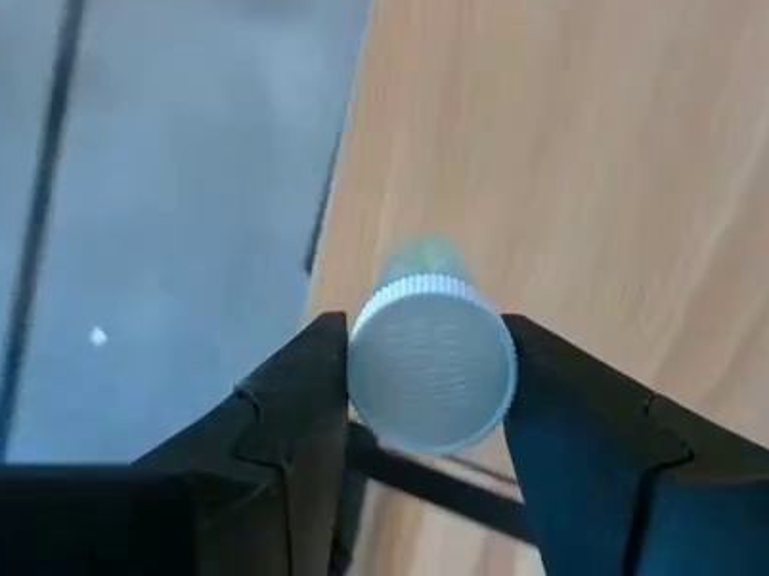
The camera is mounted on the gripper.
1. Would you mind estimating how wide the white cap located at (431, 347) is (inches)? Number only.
0.9
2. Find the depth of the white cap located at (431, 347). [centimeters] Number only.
8.9
